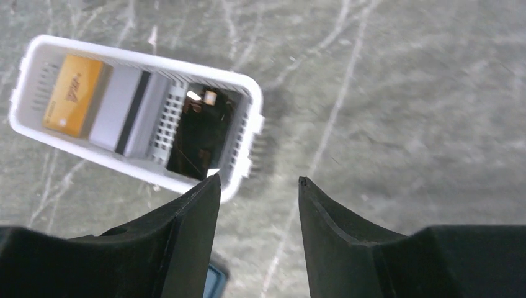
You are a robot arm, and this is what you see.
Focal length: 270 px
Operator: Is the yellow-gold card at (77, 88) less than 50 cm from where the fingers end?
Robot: Yes
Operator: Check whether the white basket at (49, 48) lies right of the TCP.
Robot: No
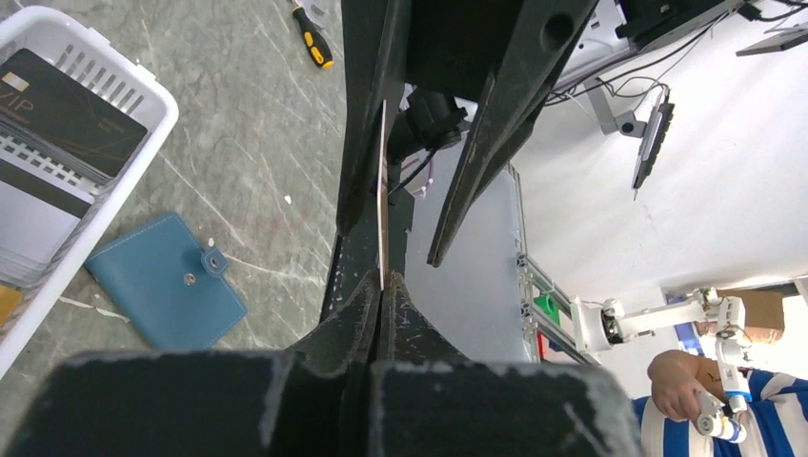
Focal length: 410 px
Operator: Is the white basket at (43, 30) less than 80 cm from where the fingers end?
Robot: Yes
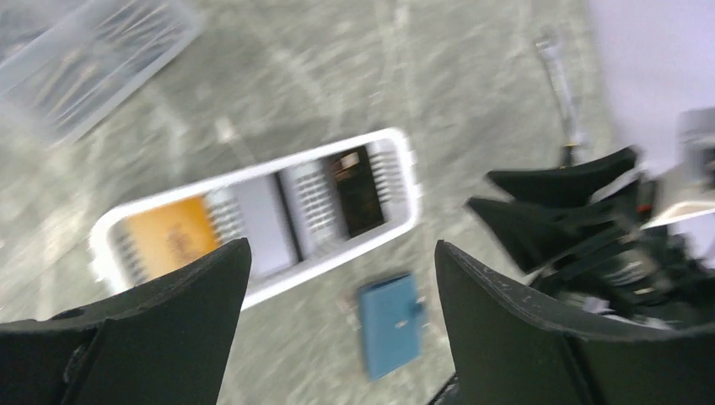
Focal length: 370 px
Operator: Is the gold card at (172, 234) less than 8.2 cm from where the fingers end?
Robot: No
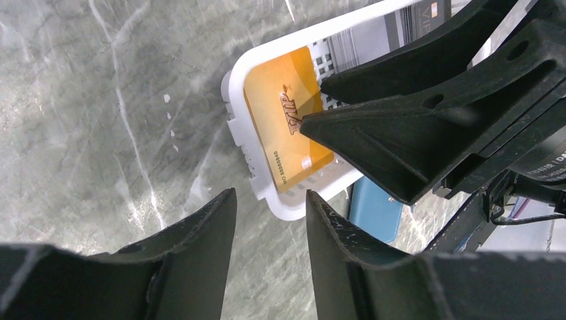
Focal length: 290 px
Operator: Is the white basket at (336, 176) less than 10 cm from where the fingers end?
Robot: Yes
